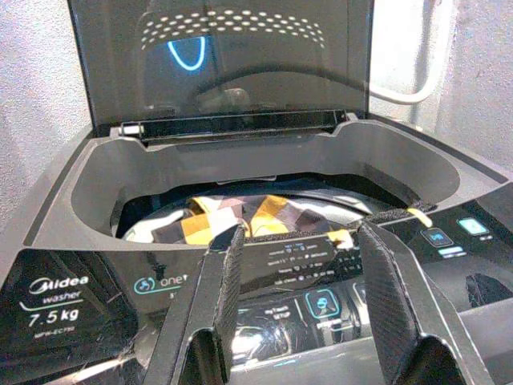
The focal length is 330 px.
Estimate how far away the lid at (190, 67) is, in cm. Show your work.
Real span ~ 41.5 cm
Edge pixels: (82, 67), (369, 67)
Span in the image = 369 - 82 = 287 px
Depth = focal length * real span / span in the image = 330 * 41.5 / 287 = 47.7 cm
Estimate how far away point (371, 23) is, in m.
0.50
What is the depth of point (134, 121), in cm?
45.5
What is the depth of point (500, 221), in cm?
25.9
